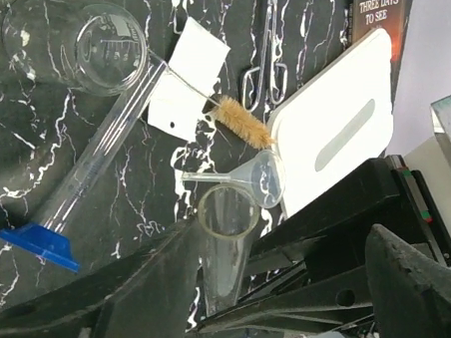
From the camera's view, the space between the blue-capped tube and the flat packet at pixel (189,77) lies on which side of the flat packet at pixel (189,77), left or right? left
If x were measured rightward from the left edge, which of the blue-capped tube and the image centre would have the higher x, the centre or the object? the centre
